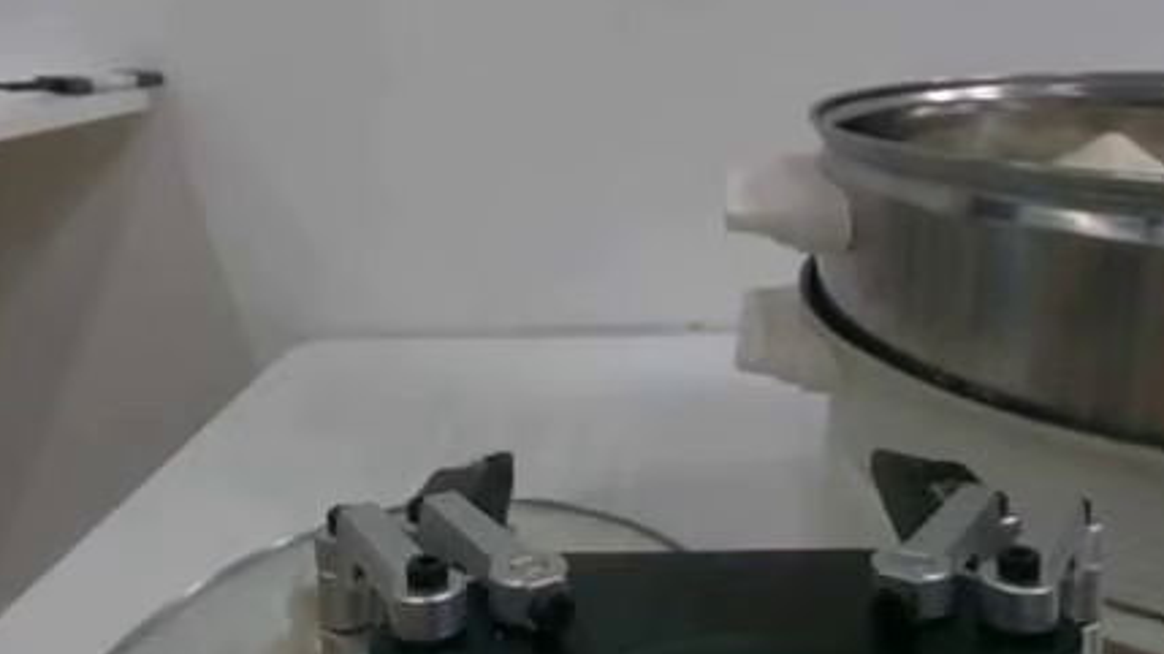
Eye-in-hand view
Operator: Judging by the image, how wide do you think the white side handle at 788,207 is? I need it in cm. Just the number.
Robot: 4.4
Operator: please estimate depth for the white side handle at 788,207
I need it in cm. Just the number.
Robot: 32.1
